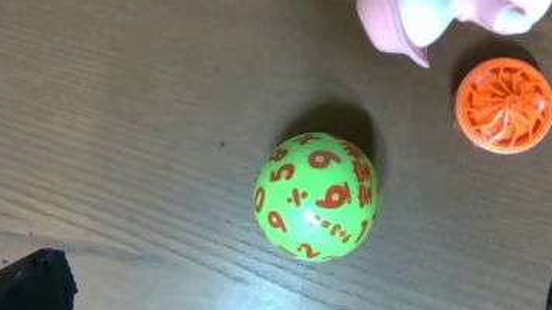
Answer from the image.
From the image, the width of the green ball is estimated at 6.1 cm.
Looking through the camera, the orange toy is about 26.9 cm away.
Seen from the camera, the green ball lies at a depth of 23.5 cm.
